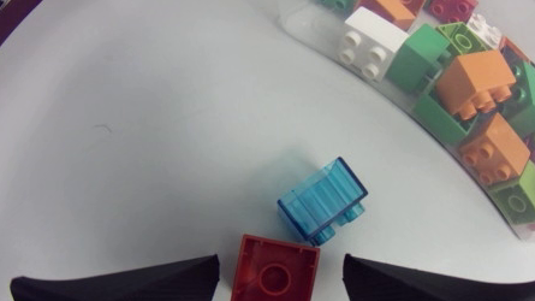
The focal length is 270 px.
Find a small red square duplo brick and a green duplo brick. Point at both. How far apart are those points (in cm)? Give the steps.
Small red square duplo brick: pixel (275, 263), depth ≈ 10.9 cm
Green duplo brick: pixel (422, 58), depth ≈ 10.1 cm
Difference in the image plane ≈ 11.0 cm
Depth difference = 10.9 − 10.1 = 0.8 cm
Distance = √(difference in the image plane² + depth difference²) = √(11.0² + 0.8²) = 11.0 cm
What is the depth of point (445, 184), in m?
0.137
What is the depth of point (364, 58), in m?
0.131
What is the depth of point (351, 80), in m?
0.150
